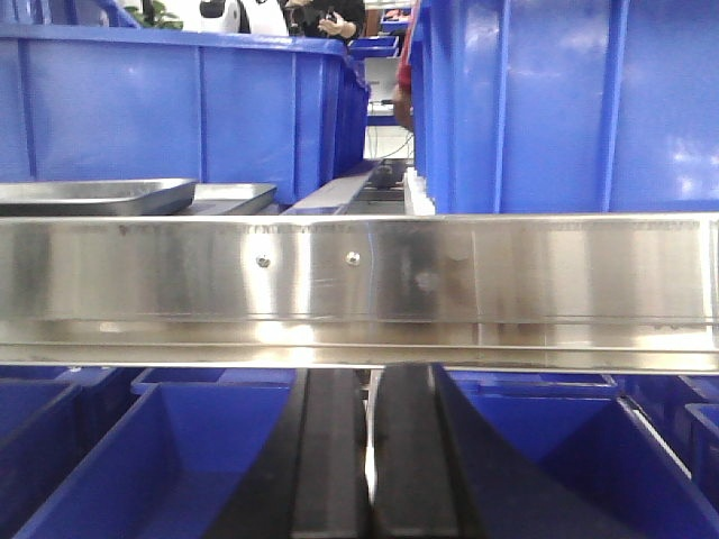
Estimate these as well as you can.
nearer of the spot at [394, 493] and the spot at [542, 258] ... the spot at [394, 493]
depth reading for the spot at [411, 316] ... 33.5 cm
the spot at [163, 337] camera range ... 35.3 cm
depth at the spot at [697, 64] ... 32.3 cm
range to the spot at [103, 352] ... 35.9 cm
camera range to the spot at [512, 355] ... 33.7 cm
